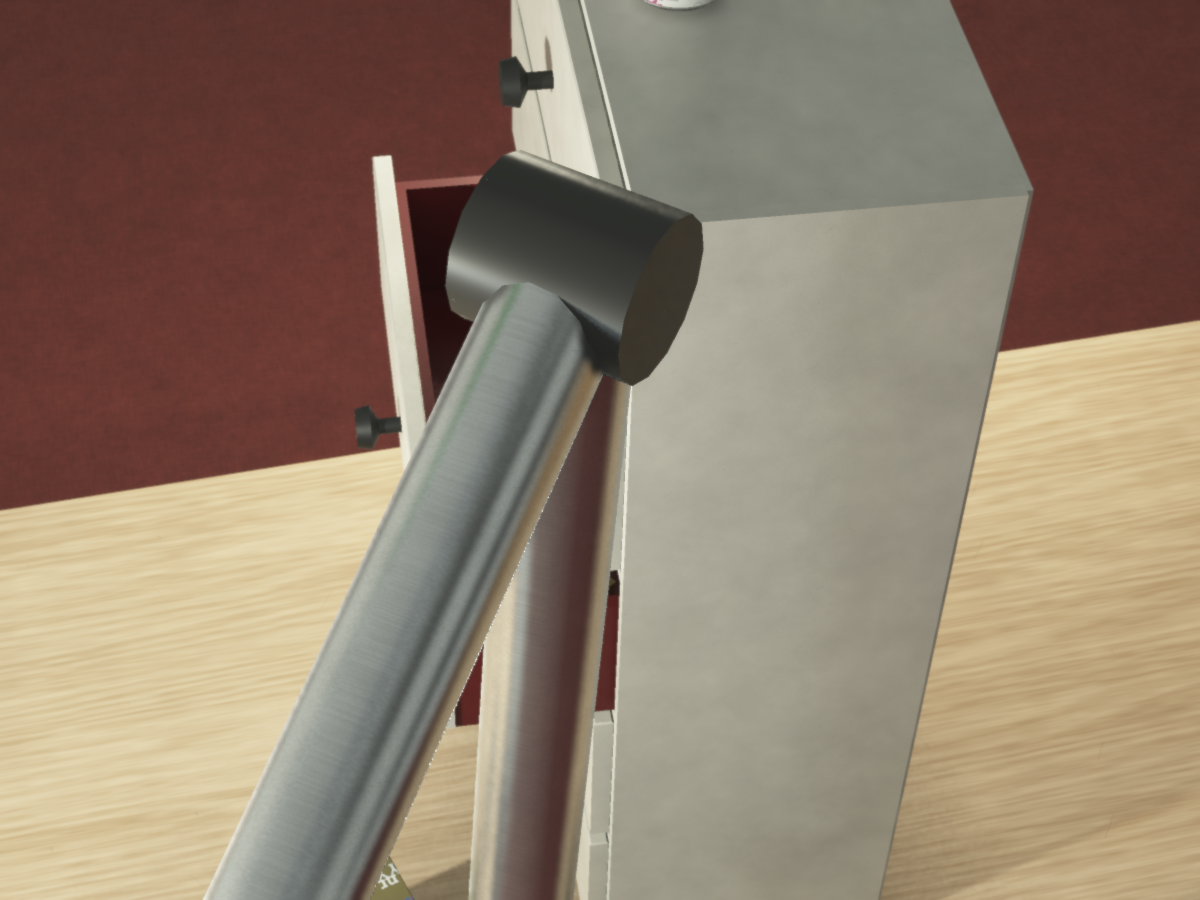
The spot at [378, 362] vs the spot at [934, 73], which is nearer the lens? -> spot at [934, 73]
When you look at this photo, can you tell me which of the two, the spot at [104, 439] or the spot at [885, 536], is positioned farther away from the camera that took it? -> spot at [104, 439]
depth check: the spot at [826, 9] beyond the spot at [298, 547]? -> Nope
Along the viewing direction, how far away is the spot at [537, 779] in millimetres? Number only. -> 1004
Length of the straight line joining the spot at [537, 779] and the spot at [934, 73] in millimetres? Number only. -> 392
